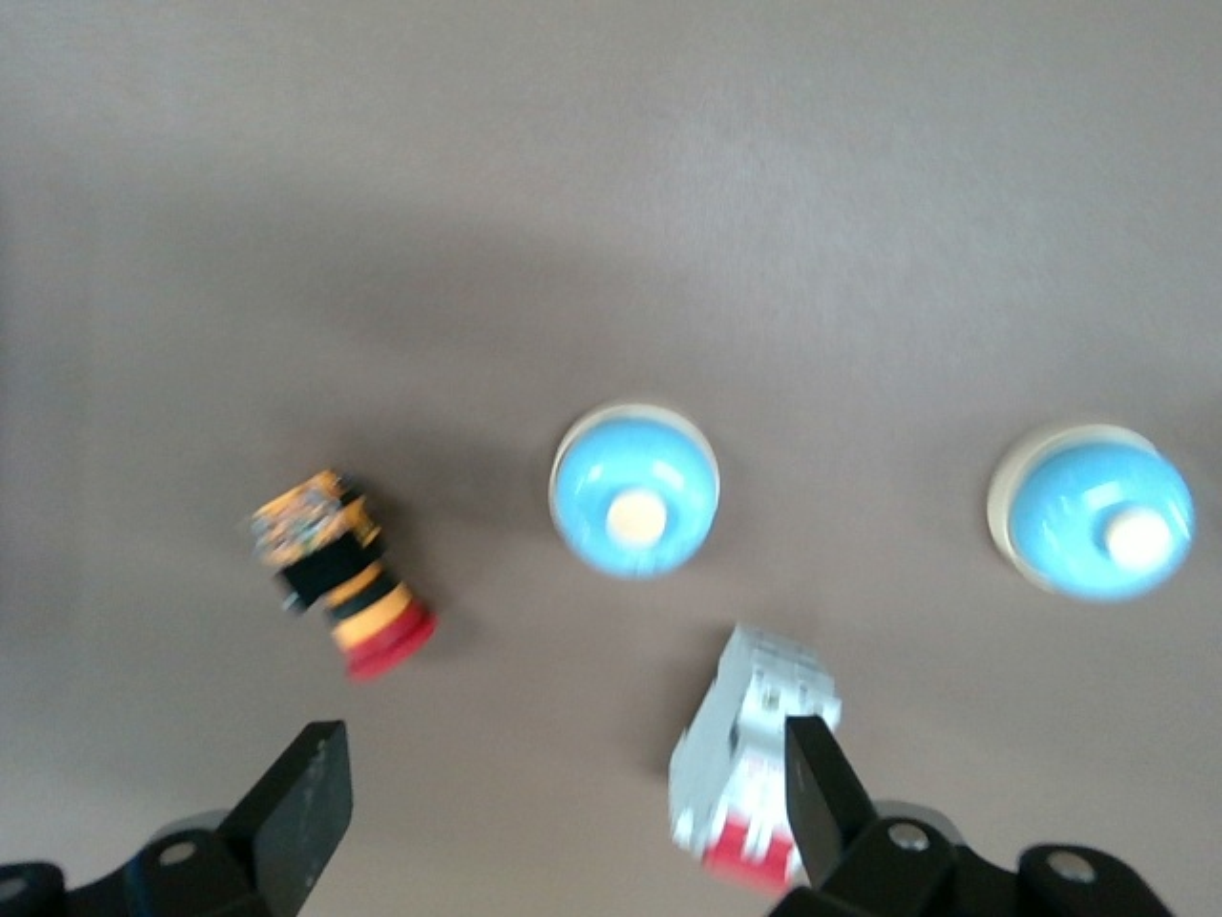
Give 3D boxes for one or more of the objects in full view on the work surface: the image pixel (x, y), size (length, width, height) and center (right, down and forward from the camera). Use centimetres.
- blue round button: [634, 491]; [5.8, 5.5, 4.1]; [0.9, 1.1, 27.0] cm
- blue round button: [1098, 512]; [6.0, 5.1, 4.2]; [17.4, 1.9, 26.6] cm
- orange and black toy: [321, 541]; [7.4, 3.7, 3.5]; [-10.0, 4.2, 28.5] cm

